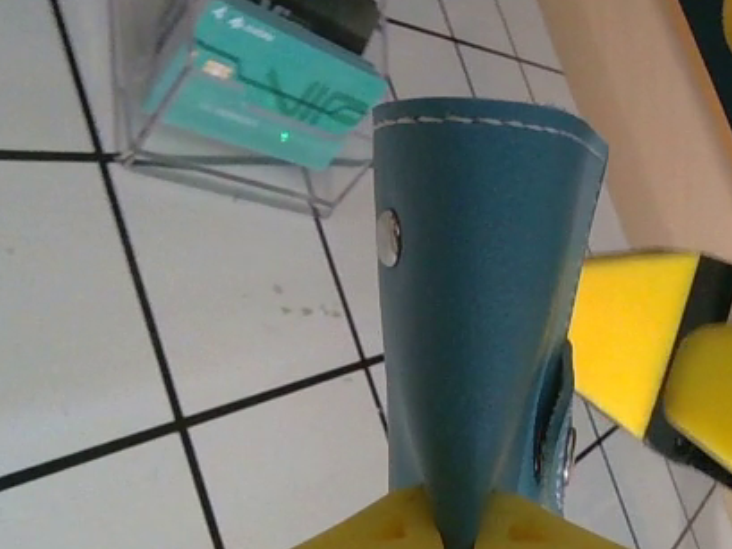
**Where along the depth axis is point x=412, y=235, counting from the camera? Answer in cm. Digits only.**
8.5

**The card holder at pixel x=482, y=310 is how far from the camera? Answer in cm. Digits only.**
8.2

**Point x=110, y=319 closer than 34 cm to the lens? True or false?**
True

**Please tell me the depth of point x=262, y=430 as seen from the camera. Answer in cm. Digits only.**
27.5

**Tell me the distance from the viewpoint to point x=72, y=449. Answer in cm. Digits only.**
22.3

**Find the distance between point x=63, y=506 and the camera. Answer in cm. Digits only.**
21.5

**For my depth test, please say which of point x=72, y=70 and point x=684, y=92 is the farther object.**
point x=684, y=92

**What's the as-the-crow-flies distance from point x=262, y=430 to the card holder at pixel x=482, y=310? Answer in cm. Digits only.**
20.8

